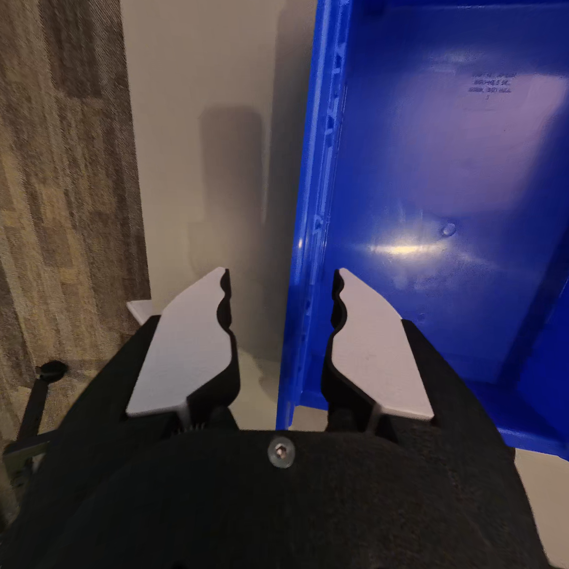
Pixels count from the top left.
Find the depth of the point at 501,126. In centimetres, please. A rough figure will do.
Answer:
16 cm
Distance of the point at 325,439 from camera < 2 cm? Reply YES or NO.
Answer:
NO
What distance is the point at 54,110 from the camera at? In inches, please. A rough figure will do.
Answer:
37 in
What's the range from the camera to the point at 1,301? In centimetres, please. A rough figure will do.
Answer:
129 cm
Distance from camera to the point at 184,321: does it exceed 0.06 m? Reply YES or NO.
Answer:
YES
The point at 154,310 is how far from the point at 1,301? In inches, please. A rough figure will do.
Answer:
68 in
